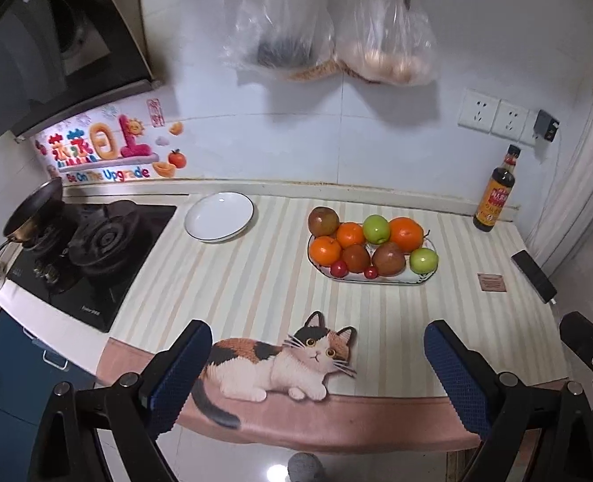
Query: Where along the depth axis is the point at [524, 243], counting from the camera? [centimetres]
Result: 59.6 cm
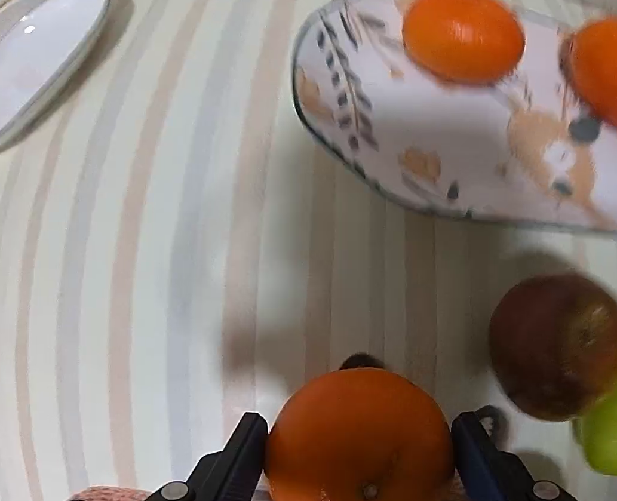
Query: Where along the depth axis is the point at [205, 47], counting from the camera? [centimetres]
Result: 20.8 cm
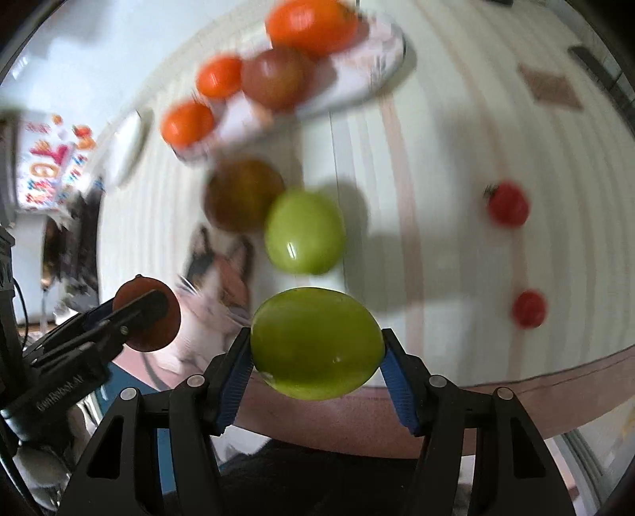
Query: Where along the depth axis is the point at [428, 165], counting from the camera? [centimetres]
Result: 15.5 cm
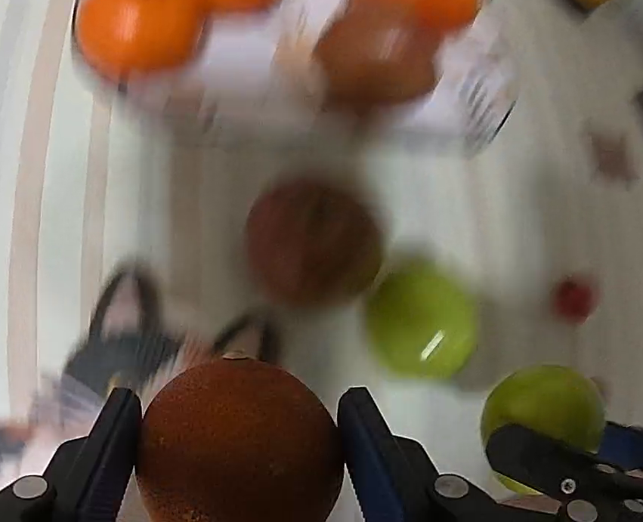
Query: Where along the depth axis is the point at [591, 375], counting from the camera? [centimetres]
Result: 30.5 cm
